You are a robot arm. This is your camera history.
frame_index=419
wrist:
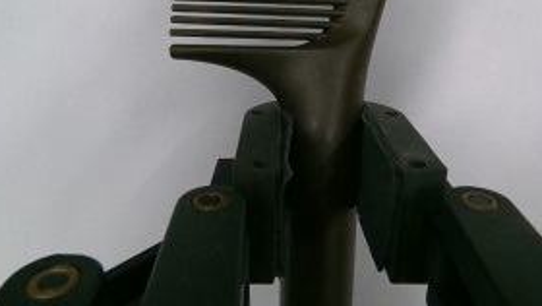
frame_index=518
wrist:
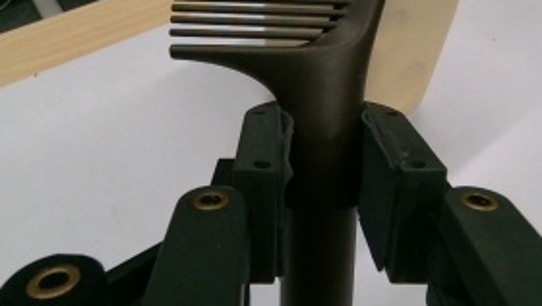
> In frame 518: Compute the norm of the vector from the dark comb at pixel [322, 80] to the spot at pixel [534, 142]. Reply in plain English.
They're about 0.221 metres apart.
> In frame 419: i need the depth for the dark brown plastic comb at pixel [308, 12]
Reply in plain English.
Depth: 0.093 metres.
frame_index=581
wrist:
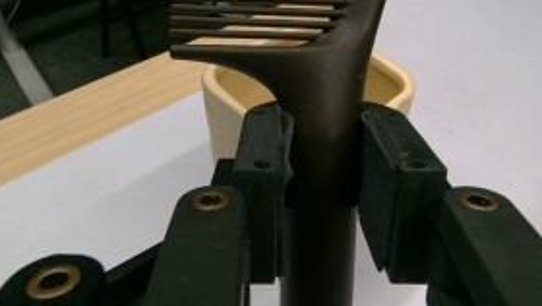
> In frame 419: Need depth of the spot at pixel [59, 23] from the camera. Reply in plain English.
Looks like 0.157 metres.
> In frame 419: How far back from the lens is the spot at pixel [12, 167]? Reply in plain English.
Somewhere near 0.163 metres.
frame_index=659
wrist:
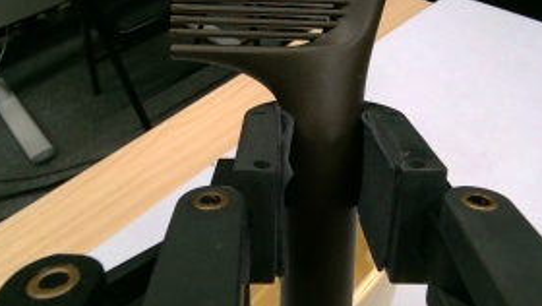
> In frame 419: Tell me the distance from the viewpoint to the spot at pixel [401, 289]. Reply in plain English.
I'd estimate 0.140 metres.
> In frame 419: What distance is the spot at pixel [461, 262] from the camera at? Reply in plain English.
Maybe 0.065 metres.
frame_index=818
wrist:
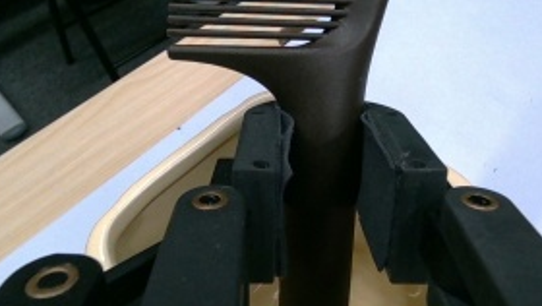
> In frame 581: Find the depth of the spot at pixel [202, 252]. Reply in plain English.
Depth: 0.063 metres.
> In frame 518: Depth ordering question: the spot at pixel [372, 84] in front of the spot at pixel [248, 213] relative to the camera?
nope
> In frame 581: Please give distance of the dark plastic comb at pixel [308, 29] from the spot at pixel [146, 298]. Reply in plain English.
Looks like 0.067 metres.
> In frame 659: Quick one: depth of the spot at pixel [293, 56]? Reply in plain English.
I'd say 0.094 metres.
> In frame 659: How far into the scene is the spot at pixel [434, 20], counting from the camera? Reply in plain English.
Around 0.482 metres.
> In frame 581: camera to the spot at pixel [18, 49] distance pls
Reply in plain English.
Around 1.465 metres.
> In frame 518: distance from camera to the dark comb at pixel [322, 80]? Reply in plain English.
I'd estimate 0.095 metres.
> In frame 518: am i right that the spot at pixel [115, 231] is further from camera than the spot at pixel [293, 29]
yep
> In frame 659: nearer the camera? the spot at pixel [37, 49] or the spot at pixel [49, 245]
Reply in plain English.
The spot at pixel [49, 245] is in front.
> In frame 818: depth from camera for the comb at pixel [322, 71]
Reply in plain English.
0.094 metres.
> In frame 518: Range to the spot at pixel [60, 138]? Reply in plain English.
It's roughly 0.261 metres from the lens.
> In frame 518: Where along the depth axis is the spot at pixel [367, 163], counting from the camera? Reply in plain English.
I'd estimate 0.096 metres.
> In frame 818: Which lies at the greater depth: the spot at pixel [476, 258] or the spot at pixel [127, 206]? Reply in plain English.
The spot at pixel [127, 206] is more distant.
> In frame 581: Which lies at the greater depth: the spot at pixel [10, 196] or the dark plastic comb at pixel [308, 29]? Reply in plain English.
It's the spot at pixel [10, 196].
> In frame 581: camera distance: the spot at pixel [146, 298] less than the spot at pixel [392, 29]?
yep
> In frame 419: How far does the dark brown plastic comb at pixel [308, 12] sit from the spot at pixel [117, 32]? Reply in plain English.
Estimated: 0.088 metres.
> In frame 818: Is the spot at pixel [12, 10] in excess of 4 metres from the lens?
nope
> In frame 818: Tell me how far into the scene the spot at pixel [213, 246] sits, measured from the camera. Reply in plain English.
That's 0.064 metres.
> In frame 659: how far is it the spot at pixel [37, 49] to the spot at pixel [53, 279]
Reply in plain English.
1.953 metres or so.
